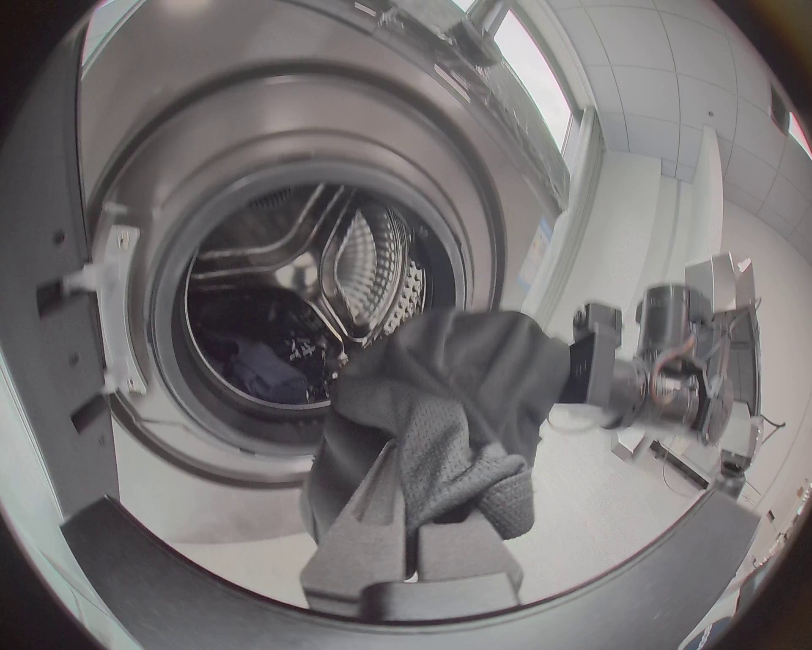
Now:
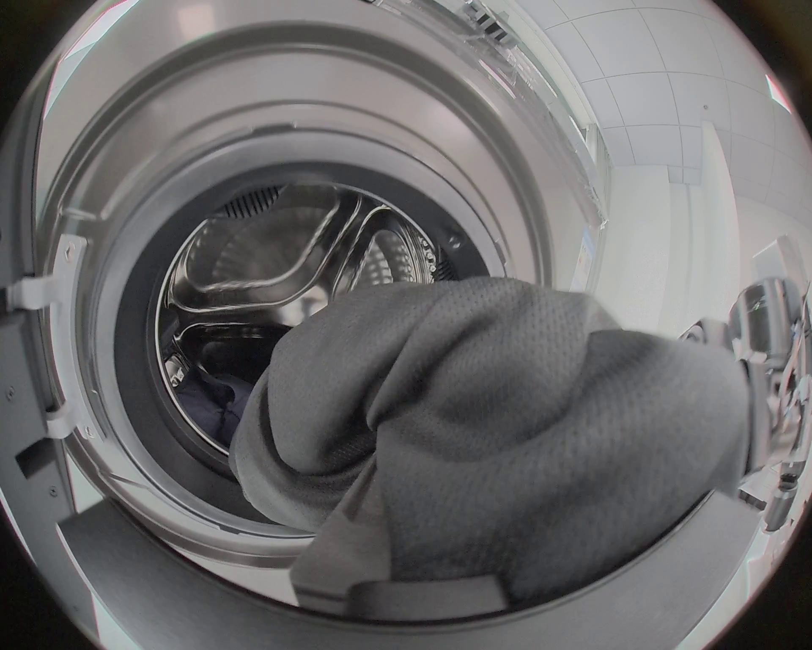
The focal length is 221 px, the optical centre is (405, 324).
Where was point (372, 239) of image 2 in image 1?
[358, 210]
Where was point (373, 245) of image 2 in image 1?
[359, 214]
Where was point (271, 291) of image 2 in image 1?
[268, 257]
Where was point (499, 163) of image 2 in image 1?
[464, 169]
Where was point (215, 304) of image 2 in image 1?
[215, 270]
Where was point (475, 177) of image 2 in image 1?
[442, 182]
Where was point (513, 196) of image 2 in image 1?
[473, 195]
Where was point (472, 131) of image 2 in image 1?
[444, 145]
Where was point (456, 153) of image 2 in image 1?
[428, 164]
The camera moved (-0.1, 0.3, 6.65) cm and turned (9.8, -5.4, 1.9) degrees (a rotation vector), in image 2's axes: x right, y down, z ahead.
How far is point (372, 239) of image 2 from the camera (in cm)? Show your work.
Same point in image 1: (358, 210)
Lens distortion: too large to triangulate
Estimated depth ≈ 41.9 cm
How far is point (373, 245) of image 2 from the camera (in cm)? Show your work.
Same point in image 1: (359, 214)
Lens distortion: too large to triangulate
Estimated depth ≈ 42.6 cm
